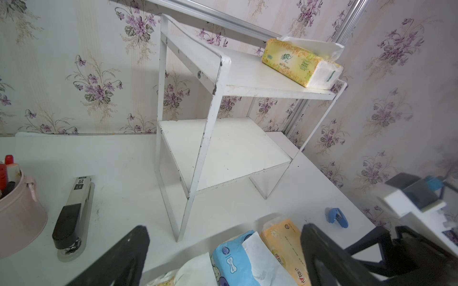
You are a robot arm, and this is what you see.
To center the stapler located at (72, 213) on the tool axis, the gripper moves 27.3 centimetres to the left and 14.7 centimetres down.
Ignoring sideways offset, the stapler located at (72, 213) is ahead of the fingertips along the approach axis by 13.8 centimetres.
